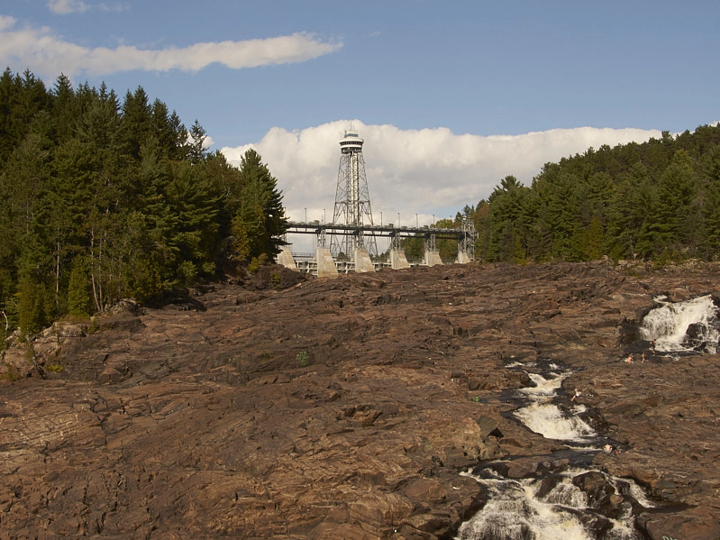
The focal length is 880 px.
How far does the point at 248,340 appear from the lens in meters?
67.5

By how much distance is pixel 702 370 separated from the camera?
2122 inches

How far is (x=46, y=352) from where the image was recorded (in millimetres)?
67668

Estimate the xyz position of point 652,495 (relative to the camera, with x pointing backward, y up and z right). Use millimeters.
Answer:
(-41294, -10417, 13523)

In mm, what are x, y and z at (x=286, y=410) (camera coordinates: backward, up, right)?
(-49474, -7841, -4139)

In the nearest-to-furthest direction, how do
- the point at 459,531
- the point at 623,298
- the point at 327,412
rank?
the point at 459,531, the point at 327,412, the point at 623,298

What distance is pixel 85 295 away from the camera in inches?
2859

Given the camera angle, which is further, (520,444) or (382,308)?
(382,308)

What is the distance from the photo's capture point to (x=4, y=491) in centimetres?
4958

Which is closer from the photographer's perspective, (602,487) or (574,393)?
(602,487)

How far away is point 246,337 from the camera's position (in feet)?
225

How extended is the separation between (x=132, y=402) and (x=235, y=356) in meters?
8.57

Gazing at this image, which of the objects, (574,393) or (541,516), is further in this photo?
(574,393)

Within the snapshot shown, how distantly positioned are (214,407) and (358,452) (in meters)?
12.3

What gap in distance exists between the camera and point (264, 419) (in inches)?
1929

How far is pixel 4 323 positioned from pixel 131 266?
11.2m

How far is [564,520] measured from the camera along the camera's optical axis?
1593 inches

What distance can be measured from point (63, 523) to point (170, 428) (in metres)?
8.11

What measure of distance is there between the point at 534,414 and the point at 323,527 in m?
16.0

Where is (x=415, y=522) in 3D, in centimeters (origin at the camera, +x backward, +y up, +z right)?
(-4044, -1144, 252)

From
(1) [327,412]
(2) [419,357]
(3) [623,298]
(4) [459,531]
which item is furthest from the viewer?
(3) [623,298]

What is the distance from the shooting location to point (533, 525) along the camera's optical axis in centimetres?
4040

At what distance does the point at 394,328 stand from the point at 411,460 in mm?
23867
